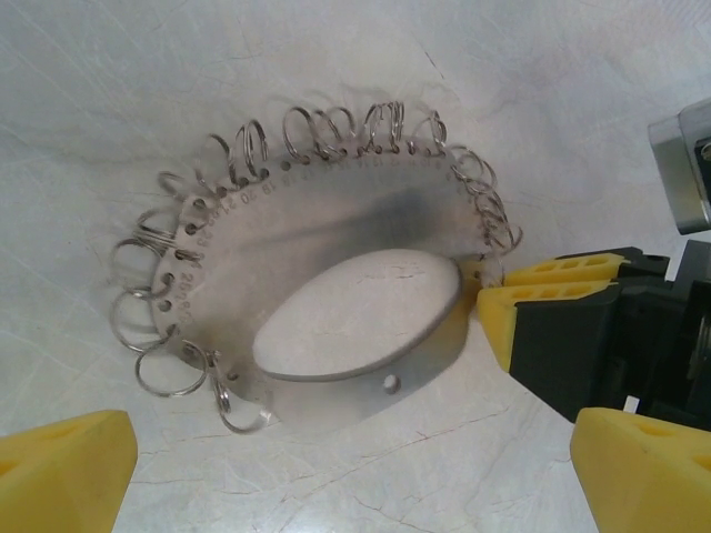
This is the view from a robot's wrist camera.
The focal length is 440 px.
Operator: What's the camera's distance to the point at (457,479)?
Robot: 223 mm
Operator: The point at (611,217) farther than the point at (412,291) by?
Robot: 99 mm
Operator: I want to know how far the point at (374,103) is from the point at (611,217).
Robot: 210 mm
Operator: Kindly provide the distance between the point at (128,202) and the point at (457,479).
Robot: 200 mm
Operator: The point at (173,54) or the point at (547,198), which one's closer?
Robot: The point at (173,54)
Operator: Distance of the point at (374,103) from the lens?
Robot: 207 mm
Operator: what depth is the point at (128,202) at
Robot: 150 mm
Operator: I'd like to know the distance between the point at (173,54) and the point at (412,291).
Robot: 142 mm
